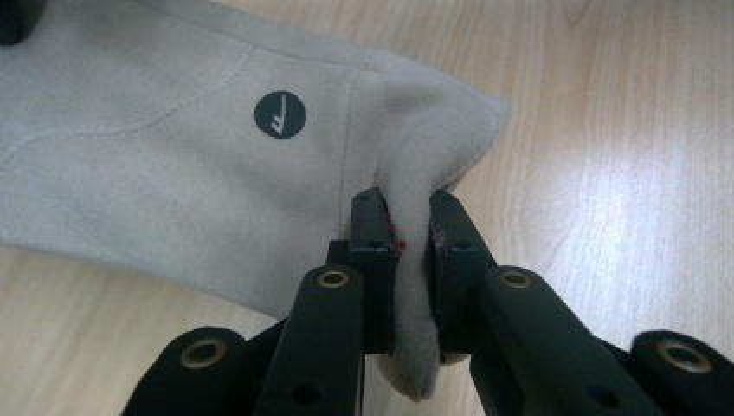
depth at the spot at pixel x=636, y=110: 167 mm
viewer distance to the spot at pixel x=71, y=299: 198 mm
the spot at pixel x=563, y=143 observed depth: 169 mm
the spot at pixel x=662, y=137 distance to camera: 161 mm
dist the spot at pixel x=636, y=110 to the spot at pixel x=483, y=195: 78 mm
